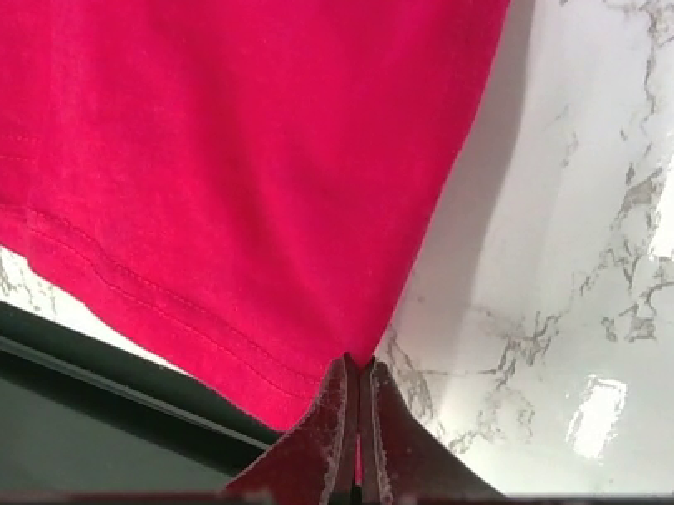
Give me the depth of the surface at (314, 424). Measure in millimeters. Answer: approximately 103 mm
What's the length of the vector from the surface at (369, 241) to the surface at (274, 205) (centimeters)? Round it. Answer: approximately 3 cm
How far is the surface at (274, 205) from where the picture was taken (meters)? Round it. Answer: approximately 0.17 m
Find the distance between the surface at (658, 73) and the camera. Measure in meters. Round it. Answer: approximately 0.14 m
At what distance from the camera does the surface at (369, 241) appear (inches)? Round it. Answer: approximately 6 in
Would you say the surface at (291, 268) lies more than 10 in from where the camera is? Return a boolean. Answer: false
